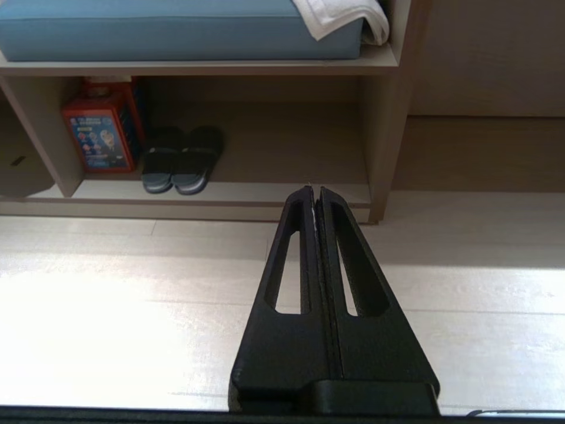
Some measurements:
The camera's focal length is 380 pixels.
**Question:** What's the distance from my viewpoint to the point at (92, 166) in cm?
**Answer:** 105 centimeters.

**Question:** Taking the point at (41, 397) as the reference, how far behind it is the point at (342, 160) in depth in cm?
**Answer:** 38 centimeters.

**Question:** Give the depth of the point at (120, 344) relative to the camera. [cm]
**Answer:** 78 centimeters.

**Question:** Where along the depth axis is the point at (541, 209), counting from the camera in cm?
**Answer:** 102 centimeters.

**Question:** i need the depth for the point at (126, 99)
[cm]
**Answer:** 102 centimeters.

**Question:** Estimate the distance between the camera and the point at (438, 149). [cm]
**Answer:** 122 centimeters.

**Question:** distance from the point at (41, 397) to the point at (438, 149) in cm?
**Answer:** 121 centimeters.

